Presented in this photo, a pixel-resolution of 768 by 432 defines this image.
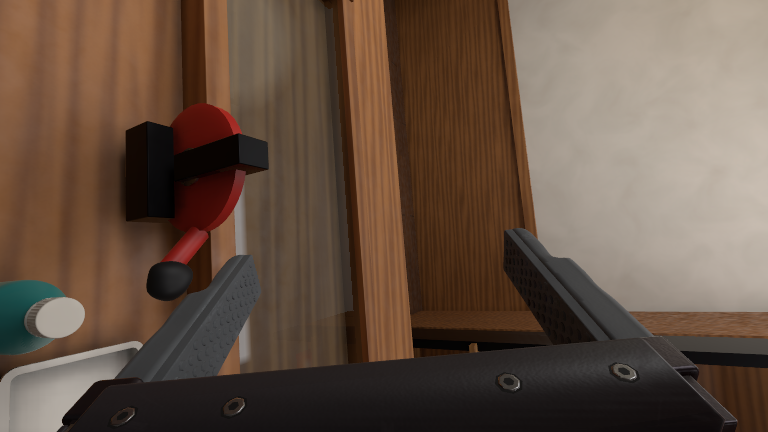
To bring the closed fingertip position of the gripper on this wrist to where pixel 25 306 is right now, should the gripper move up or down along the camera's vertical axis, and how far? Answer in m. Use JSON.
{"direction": "down", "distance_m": 0.059}

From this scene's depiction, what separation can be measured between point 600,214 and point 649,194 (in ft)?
1.226

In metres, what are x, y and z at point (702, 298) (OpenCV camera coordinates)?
(2.385, 0.618, 2.711)

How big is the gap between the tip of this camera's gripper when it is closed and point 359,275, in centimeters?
85.5

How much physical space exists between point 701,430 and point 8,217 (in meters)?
0.647

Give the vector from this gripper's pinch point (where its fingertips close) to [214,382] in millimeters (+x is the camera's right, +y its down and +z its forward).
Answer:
(-32, 13, -90)

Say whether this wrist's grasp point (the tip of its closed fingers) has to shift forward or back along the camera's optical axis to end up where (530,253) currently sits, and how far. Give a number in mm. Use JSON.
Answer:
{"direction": "back", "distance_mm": 27}

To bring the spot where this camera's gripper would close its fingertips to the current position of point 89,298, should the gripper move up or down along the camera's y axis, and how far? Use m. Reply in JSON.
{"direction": "down", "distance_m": 0.096}

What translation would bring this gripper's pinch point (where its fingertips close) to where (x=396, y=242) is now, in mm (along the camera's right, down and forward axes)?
(49, 78, 1188)

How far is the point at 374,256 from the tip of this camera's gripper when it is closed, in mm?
1043

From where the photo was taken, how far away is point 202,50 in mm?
647

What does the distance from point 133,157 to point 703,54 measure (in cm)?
379.7

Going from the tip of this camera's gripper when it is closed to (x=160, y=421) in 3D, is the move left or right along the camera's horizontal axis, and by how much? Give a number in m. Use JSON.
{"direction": "left", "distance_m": 0.038}

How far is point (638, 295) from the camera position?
2903mm

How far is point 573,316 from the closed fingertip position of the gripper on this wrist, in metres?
0.082

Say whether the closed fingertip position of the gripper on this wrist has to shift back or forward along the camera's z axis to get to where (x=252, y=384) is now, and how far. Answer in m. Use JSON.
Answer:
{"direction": "back", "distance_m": 0.091}

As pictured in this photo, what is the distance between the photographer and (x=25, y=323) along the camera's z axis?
0.997 feet

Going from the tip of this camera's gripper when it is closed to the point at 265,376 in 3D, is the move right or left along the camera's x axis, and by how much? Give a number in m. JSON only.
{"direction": "left", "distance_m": 0.022}

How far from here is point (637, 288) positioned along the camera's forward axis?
2908mm

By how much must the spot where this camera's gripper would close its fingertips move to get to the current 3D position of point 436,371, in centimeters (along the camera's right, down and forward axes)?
(1.2, 1.0, -9.3)
